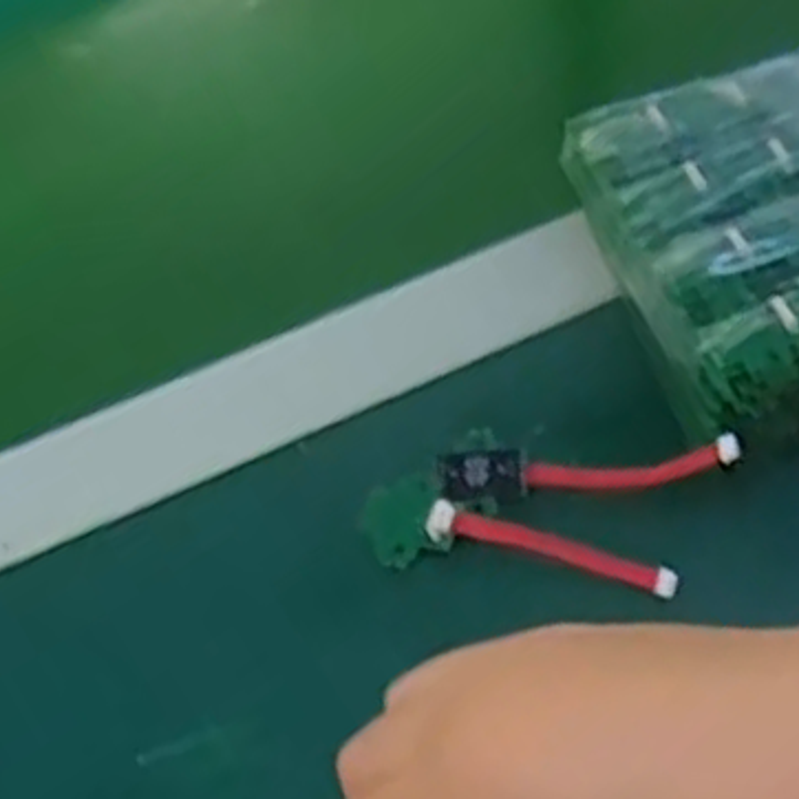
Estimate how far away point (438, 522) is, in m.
0.409
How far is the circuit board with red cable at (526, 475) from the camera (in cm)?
41.9
